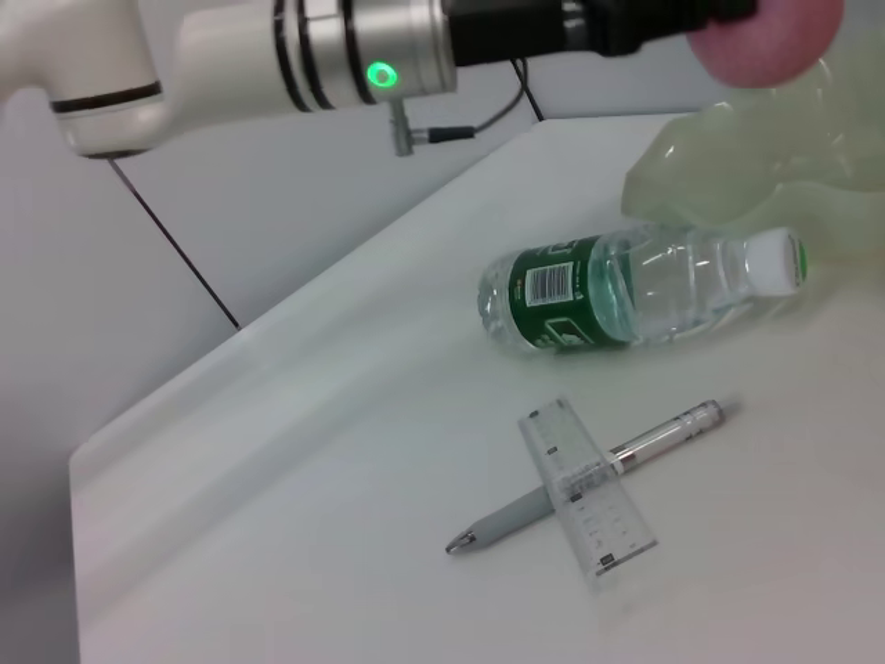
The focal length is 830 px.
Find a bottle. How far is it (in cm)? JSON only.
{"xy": [650, 284], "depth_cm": 42.5}
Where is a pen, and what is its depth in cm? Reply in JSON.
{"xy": [705, 418], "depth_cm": 37.1}
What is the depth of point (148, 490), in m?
0.628
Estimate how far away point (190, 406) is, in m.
0.734
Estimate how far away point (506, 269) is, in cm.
48.7
